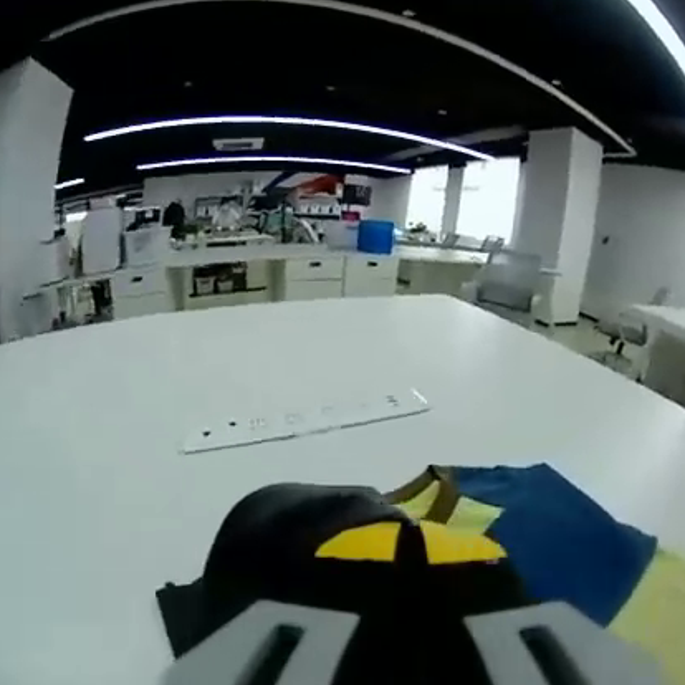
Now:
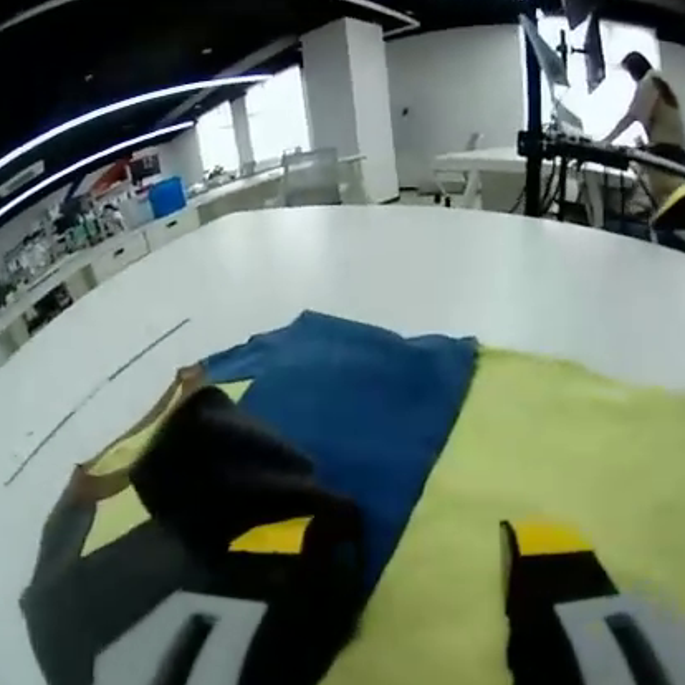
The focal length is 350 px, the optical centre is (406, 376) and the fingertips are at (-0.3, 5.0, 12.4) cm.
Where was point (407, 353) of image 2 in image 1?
[616, 534]
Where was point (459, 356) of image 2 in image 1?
[648, 551]
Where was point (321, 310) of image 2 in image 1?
[556, 467]
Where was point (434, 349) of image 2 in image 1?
[634, 540]
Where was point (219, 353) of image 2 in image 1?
[468, 467]
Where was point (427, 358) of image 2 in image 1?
[630, 545]
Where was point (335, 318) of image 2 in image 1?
[566, 481]
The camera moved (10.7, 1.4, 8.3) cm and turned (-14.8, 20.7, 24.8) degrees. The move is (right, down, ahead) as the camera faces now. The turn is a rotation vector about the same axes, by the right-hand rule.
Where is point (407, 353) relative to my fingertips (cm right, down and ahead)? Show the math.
Match in image 1: (616, 534)
Lens distortion: too large to triangulate
Estimated depth ≈ 22.1 cm
Right of the camera = (x - centre x) · depth / focal length = (407 - 406) · 22.1 / 350 = 0.1 cm
Down from the camera = (y - centre y) · depth / focal length = (353 - 376) · 22.1 / 350 = -1.5 cm
Offset = (right, down, depth) - fingertips = (0.1, -1.5, 22.1) - (-0.3, 5.0, 12.4) = (0.4, -6.5, 9.7) cm
Between the fingers? no
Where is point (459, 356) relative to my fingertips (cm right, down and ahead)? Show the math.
Match in image 1: (648, 551)
Lens distortion: too large to triangulate
Estimated depth ≈ 21.3 cm
Right of the camera = (x - centre x) · depth / focal length = (459 - 406) · 21.3 / 350 = 3.2 cm
Down from the camera = (y - centre y) · depth / focal length = (356 - 376) · 21.3 / 350 = -1.2 cm
Offset = (right, down, depth) - fingertips = (3.2, -1.2, 21.3) - (-0.3, 5.0, 12.4) = (3.5, -6.2, 8.9) cm
Between the fingers? no
